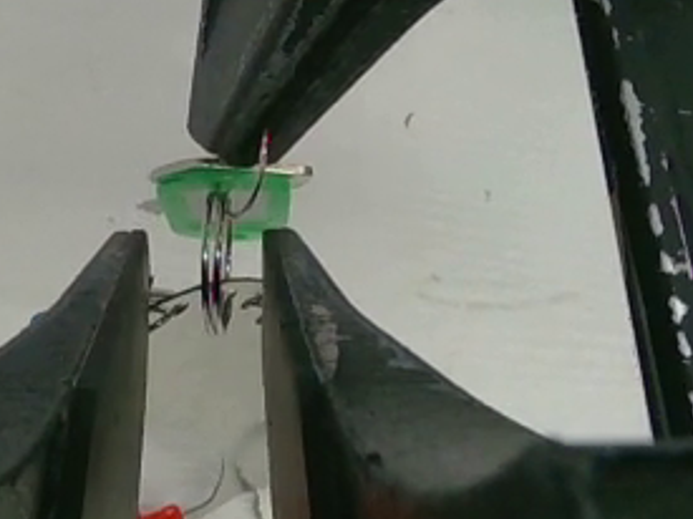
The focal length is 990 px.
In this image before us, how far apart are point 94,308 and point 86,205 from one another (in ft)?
0.72

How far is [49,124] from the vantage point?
0.33 meters

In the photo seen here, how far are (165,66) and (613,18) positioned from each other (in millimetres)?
180

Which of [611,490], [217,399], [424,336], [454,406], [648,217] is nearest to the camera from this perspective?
[611,490]

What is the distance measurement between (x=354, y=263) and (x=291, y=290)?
212 millimetres

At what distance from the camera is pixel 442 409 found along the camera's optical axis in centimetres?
8.6

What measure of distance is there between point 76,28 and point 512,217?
0.561ft

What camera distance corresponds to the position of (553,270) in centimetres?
34.0

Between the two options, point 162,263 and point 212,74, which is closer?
point 212,74

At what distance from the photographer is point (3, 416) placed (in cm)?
8.0

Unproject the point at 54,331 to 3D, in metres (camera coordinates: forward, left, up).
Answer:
(0.101, 0.030, -0.008)

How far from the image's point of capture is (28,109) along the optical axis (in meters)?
0.33

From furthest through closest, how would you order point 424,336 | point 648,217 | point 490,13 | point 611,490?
point 490,13 → point 648,217 → point 424,336 → point 611,490

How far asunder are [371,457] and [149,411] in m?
0.23

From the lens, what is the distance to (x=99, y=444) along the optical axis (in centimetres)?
8.1

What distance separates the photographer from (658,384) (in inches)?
12.89

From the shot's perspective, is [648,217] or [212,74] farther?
[648,217]

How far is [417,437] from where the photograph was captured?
3.08 inches

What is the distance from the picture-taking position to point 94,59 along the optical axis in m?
0.34

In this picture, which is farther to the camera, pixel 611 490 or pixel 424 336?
pixel 424 336

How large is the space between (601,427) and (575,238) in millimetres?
65

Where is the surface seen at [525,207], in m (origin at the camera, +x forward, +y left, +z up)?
(0.350, -0.061, 0.019)

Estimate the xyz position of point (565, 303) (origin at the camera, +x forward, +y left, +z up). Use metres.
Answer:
(0.335, -0.070, -0.013)
